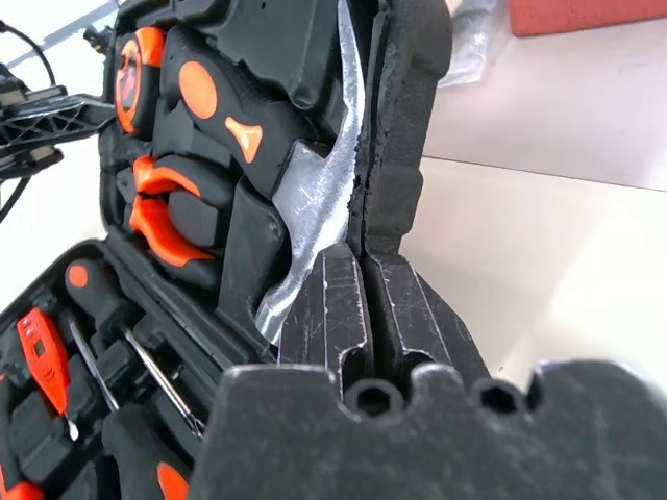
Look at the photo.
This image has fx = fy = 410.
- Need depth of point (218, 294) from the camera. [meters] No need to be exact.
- Maybe 0.18 m.
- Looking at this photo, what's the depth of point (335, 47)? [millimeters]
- 119 mm from the camera.
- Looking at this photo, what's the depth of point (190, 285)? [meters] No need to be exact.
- 0.20 m from the camera.
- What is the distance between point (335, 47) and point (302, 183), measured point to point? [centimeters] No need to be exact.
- I get 4 cm.
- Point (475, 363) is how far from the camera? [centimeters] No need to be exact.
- The camera is 6 cm from point (475, 363).
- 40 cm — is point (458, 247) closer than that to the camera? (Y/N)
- Y
